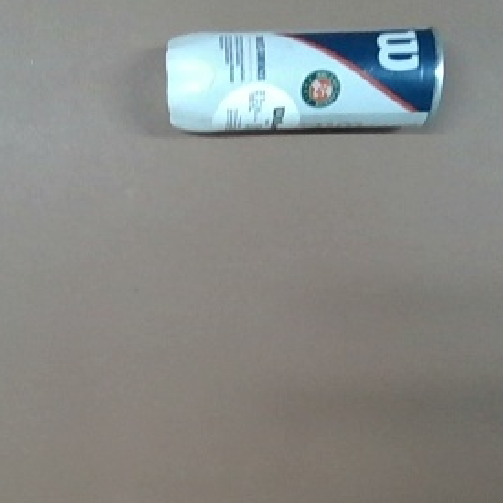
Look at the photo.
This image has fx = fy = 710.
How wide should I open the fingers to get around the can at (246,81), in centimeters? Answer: The true width of the can at (246,81) is 7.1 cm.
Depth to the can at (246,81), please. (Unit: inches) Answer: The estimated depth of the can at (246,81) from the camera is 21.3 in.
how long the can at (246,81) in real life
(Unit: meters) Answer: Physically, the can at (246,81) is about 0.213 m in length.
